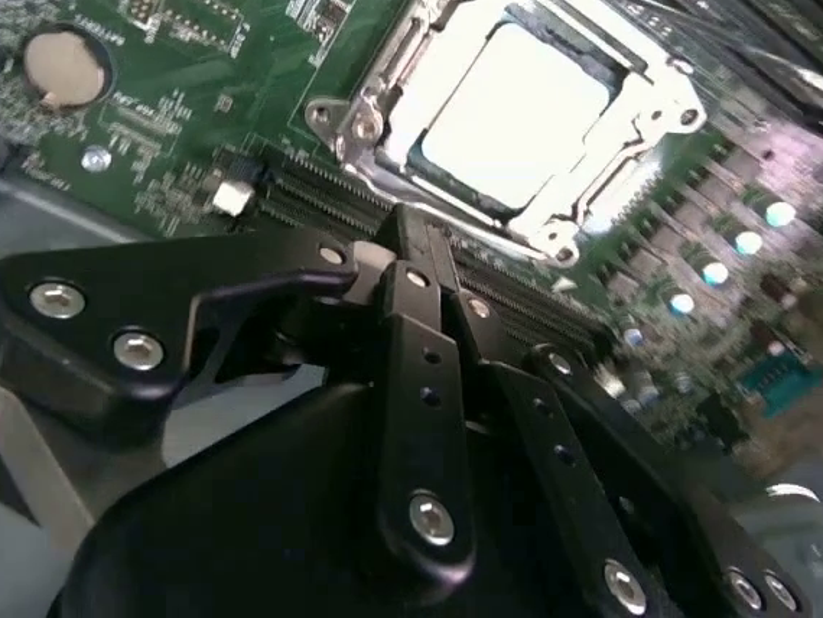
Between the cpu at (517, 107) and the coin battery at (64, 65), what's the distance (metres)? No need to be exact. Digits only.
0.12

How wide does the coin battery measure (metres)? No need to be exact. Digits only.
0.02

